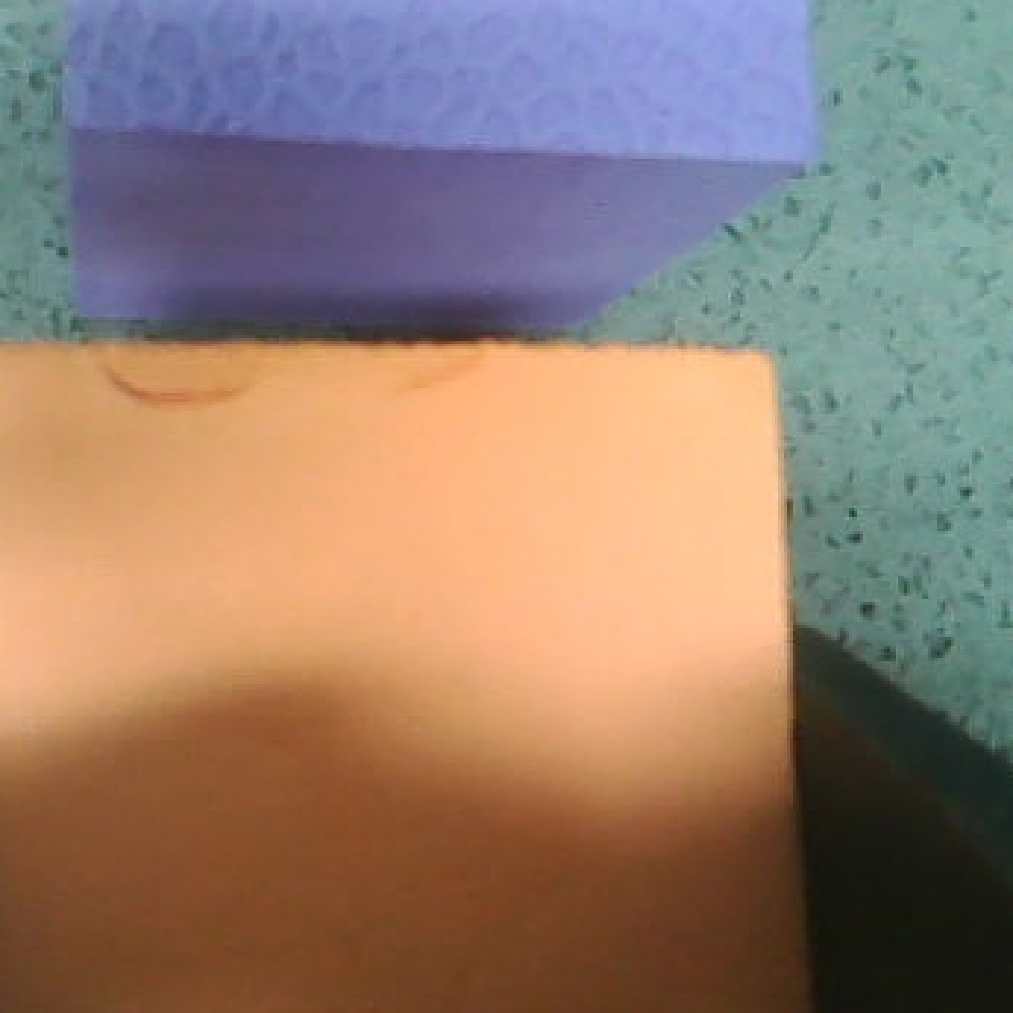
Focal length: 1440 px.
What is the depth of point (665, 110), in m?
0.12
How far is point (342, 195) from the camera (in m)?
0.12
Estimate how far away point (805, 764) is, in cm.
9.9
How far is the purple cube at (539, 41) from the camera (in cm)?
11.5
